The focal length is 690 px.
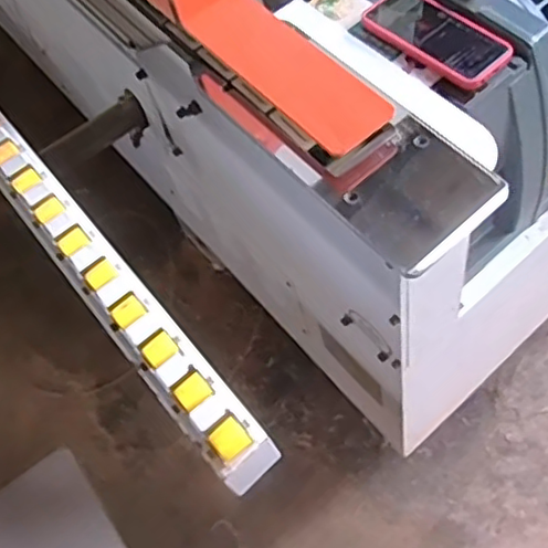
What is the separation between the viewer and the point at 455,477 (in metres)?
1.39

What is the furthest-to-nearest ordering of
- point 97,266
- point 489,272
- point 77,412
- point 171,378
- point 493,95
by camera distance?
1. point 77,412
2. point 489,272
3. point 493,95
4. point 97,266
5. point 171,378

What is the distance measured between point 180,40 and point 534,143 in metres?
0.43

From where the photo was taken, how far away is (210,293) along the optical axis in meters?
1.69

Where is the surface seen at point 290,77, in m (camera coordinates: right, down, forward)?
(0.017, -0.199, 0.687)

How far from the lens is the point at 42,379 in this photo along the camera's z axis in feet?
5.18

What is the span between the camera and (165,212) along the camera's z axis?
1654 mm

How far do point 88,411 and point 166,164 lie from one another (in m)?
0.57

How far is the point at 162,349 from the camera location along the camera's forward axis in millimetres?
610

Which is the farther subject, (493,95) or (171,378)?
(493,95)

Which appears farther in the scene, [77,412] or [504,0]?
[77,412]

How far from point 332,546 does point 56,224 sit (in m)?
0.92

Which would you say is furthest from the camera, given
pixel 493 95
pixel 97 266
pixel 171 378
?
pixel 493 95

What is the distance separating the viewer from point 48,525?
3.281 ft

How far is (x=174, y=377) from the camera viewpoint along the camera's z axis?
0.60 m

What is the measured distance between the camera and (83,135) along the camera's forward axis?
3.424 ft

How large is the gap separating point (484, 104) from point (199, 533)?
981mm

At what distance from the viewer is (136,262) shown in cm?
167.8

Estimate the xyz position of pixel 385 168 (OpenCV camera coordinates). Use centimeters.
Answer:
(10.8, -10.2, 65.3)

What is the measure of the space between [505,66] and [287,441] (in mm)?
942

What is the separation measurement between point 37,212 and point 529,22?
22.17 inches

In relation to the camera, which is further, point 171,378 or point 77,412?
point 77,412

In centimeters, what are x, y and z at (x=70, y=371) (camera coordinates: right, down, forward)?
(-43.2, 20.5, 157.4)
